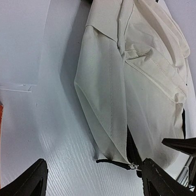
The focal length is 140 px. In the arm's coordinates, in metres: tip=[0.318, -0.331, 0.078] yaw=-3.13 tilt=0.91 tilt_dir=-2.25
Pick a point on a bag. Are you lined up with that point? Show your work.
Bag: at (141, 81)
Where the gripper would land if it went straight down: (57, 150)
Offset right in the picture ≈ 0.135 m
Offset up in the picture ≈ 0.102 m
Picture right, in the arm's axes = (cos(yaw), sin(yaw)) = (cos(-3.13), sin(-3.13)) = (-1.000, -0.012)
Picture up, in the arm's axes = (-sin(yaw), cos(yaw)) = (0.012, -1.000)
Move = offset right * picture right + offset up * picture up = 0.135 * (-1.000, -0.012) + 0.102 * (0.012, -1.000) = (-0.134, -0.104) m
Target = tip + move = (0.318, -0.331) + (-0.134, -0.104) = (0.184, -0.435) m
Length of the move = sqrt((-0.134)^2 + (-0.104)^2) = 0.170 m
Lined up (within 0.02 m)? 0.170 >= 0.02, so no
